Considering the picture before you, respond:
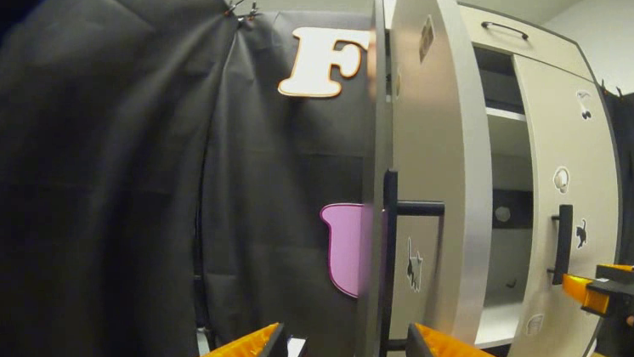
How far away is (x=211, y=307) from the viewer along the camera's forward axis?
0.602 meters

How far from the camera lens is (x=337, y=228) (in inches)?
27.43

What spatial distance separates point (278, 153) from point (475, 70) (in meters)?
0.634

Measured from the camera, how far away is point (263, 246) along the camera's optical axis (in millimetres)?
687

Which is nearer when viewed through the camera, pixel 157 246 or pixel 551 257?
pixel 551 257

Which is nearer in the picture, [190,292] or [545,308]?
[545,308]

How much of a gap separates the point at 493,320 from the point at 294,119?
0.750 meters

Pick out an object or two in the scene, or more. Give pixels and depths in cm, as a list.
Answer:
- cabinet (508,153): 59.2 cm

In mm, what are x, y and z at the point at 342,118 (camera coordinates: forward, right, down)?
(741, 69, -191)

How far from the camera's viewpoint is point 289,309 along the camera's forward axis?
661 millimetres

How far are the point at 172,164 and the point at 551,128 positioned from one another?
2.565ft

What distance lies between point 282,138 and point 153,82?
15.23 inches

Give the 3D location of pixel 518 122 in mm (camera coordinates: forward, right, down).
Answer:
(397, 369, -133)

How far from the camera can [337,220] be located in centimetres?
70.0

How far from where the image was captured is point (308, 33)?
0.782m

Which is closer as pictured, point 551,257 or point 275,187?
point 551,257

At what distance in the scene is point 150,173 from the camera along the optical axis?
498 millimetres

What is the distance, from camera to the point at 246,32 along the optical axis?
0.804 meters
